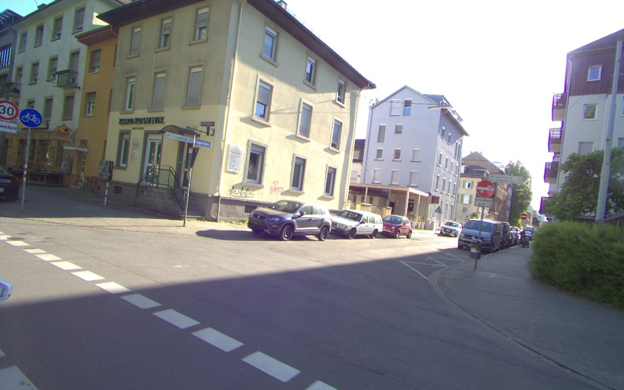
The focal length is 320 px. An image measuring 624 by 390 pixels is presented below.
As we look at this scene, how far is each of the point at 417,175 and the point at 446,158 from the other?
5.62 m

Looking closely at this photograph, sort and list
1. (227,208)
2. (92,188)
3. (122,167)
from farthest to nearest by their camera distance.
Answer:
(92,188)
(122,167)
(227,208)

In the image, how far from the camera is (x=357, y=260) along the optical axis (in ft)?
33.2

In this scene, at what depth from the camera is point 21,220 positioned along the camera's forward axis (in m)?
9.57

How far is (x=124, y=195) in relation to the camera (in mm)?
17147

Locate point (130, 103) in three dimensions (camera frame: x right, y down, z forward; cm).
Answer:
(-1025, -539, 1794)

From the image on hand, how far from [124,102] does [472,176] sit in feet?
199

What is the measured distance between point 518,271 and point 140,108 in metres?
19.0

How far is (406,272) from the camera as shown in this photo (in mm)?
9372

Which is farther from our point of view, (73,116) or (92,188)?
(73,116)

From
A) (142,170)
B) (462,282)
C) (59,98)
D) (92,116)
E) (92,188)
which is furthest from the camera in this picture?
(59,98)

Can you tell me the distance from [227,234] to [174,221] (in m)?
2.32

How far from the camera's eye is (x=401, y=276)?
342 inches

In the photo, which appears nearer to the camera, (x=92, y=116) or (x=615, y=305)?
(x=615, y=305)

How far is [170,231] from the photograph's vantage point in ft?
35.5

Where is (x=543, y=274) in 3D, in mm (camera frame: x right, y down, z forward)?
(6613, 1953, 9202)

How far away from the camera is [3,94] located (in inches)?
1210

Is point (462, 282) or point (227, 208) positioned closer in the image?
point (462, 282)

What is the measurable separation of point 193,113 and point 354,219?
9811 mm

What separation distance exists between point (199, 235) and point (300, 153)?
8.66m

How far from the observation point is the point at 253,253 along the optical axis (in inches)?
345

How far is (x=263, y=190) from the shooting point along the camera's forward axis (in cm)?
1627

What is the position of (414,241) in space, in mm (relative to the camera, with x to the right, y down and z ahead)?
(6764, 2470, 21461)
